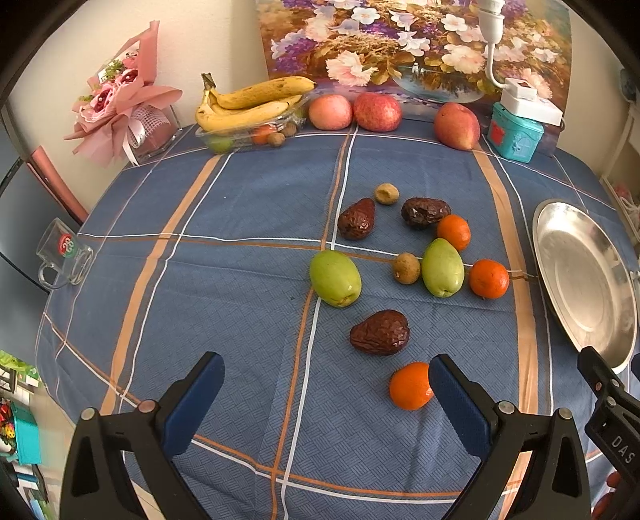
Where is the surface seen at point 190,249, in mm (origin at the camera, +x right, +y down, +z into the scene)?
(-156, -37, 256)

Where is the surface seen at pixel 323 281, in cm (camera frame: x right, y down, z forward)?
(0.0, 0.0, 18.6)

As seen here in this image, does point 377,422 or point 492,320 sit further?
point 492,320

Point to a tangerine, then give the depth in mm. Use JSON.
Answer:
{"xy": [489, 279], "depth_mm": 168}

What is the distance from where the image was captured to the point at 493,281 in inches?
6.52

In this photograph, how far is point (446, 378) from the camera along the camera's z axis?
85mm

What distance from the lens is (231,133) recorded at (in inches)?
12.11

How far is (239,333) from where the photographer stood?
203 millimetres

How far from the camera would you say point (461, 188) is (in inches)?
9.68

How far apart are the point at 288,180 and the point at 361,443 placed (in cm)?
29.0

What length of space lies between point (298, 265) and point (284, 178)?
0.443 feet

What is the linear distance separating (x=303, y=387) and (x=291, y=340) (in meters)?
0.040

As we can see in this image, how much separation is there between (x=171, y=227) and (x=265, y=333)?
0.210 meters

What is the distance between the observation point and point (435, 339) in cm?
18.0

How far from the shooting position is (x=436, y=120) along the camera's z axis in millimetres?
279

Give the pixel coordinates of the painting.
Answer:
[400,44]

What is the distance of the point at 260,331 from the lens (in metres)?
0.202

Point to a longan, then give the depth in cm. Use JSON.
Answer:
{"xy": [407, 268], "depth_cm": 19.2}

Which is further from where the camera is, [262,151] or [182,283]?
[262,151]

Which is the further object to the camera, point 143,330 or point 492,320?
point 143,330

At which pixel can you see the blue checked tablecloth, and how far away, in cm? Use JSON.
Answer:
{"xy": [240, 208], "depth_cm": 27.6}
